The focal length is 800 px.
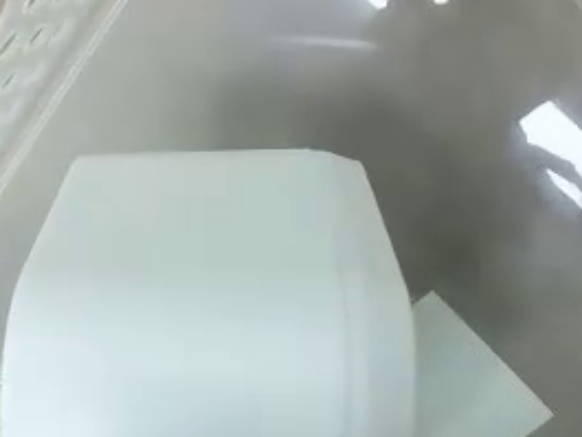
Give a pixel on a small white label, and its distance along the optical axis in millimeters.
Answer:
(479,381), 197 millimeters

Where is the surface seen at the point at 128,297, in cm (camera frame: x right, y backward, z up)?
(-1.8, -8.6, -0.9)

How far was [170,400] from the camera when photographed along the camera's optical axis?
8.3 cm

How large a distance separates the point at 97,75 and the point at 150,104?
1.5 cm

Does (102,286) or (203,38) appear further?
(203,38)

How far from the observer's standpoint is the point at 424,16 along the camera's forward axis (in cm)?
16.6

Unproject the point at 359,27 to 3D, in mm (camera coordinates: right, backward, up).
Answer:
(16, -171, 41)

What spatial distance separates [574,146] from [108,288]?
0.395ft

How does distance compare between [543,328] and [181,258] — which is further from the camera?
[543,328]

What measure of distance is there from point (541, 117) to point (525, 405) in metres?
0.07

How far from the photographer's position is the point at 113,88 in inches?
7.45

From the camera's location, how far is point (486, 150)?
0.576 ft

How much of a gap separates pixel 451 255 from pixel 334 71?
0.167 feet

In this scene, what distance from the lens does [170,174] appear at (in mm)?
115

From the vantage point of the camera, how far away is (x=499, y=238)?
0.601ft

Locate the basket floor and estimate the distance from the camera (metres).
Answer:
(420, 135), 0.177 metres

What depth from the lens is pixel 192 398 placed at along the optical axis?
3.28 inches

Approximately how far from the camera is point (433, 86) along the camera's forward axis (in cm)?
17.2
